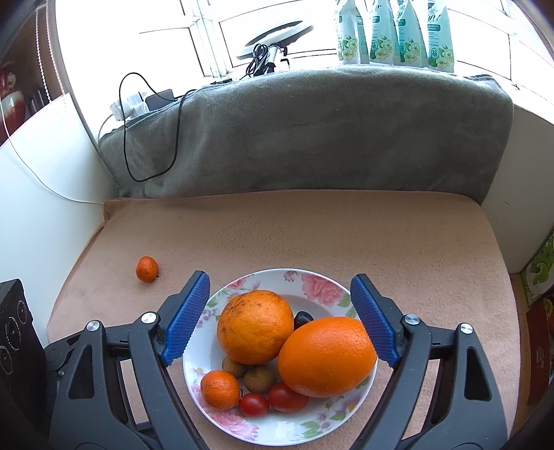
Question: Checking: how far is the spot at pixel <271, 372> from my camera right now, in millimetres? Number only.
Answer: 152

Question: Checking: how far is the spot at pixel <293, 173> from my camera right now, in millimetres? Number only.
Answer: 309

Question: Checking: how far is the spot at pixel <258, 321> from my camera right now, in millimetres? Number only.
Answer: 148

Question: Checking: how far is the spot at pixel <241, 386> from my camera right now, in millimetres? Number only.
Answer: 146

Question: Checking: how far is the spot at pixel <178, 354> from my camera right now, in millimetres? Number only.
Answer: 67

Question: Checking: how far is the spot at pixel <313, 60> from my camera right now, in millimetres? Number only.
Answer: 709

